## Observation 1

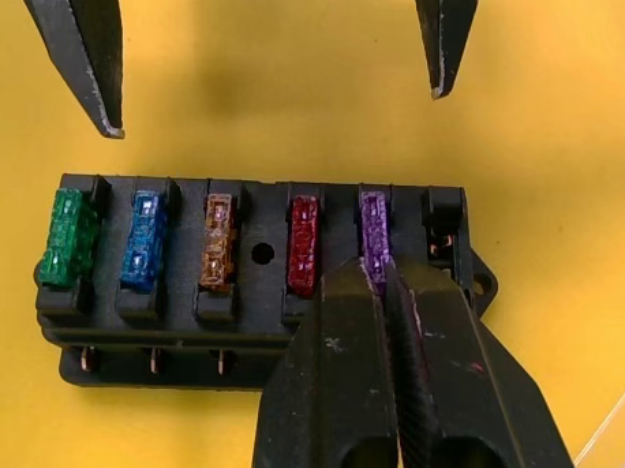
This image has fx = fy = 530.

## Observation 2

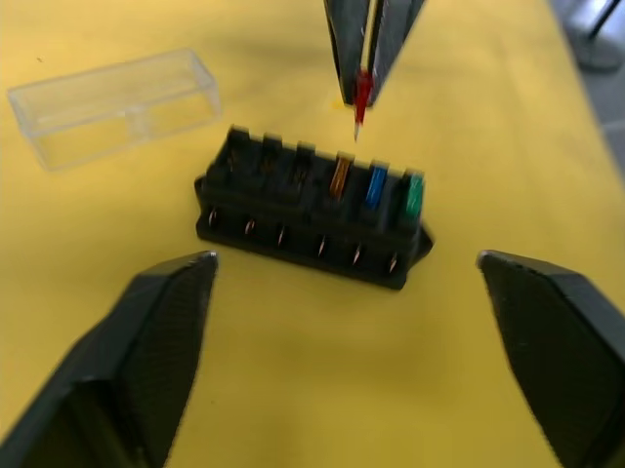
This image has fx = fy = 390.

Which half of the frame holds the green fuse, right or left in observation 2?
right
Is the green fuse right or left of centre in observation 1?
left
